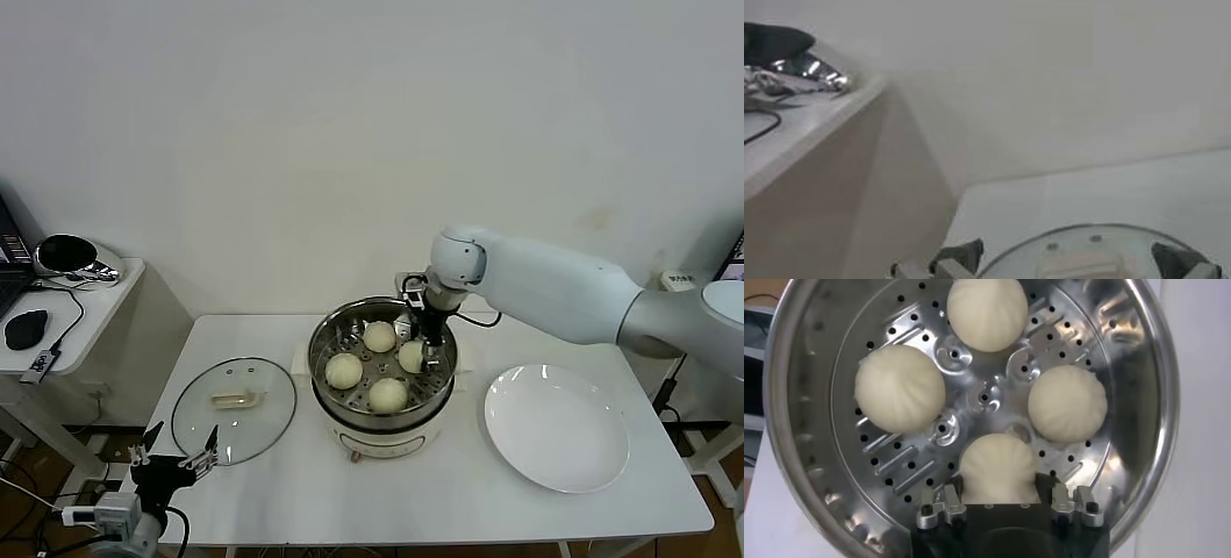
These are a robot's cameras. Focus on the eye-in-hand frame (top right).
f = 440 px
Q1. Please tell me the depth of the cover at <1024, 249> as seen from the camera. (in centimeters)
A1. About 53.1 cm.

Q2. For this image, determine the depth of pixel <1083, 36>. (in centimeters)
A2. About 61.8 cm.

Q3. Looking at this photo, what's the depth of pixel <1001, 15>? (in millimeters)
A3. About 628 mm.

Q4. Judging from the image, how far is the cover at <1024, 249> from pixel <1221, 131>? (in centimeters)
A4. About 36.4 cm.

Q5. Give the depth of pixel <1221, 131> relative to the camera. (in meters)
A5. About 0.634 m.

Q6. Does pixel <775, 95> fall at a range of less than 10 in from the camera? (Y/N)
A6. N.

